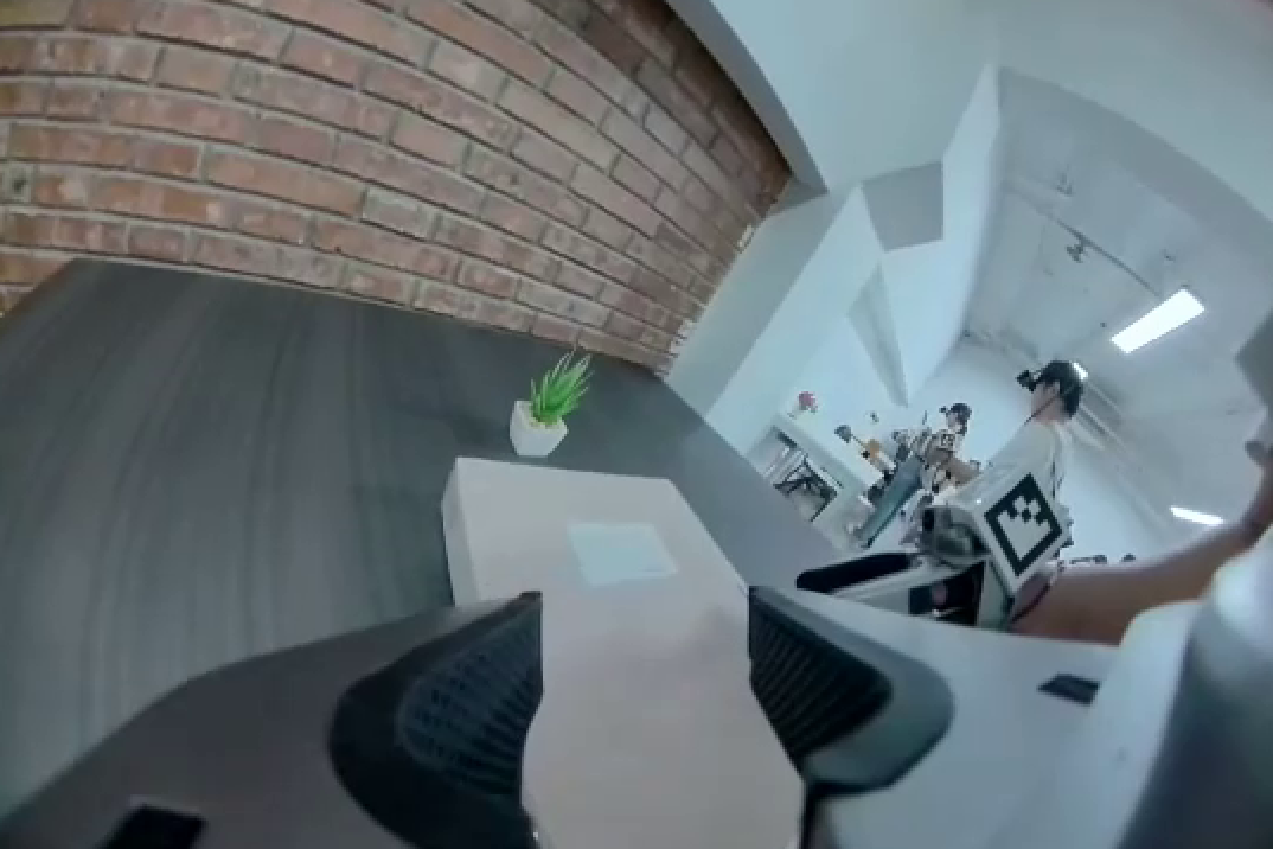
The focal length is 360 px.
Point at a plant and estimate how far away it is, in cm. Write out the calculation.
Pixel: (560, 387)
Opposite edges: (531, 413), (588, 367)
Size in the image = sqrt((588 - 531)**2 + (413 - 367)**2) = 73 px
Actual size ~ 8.3 cm
Depth = focal length * actual size / size in the image = 360 * 8.3 / 73 = 40.9 cm
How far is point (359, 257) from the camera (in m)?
0.440
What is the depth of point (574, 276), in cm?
70.1
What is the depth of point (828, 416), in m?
2.567
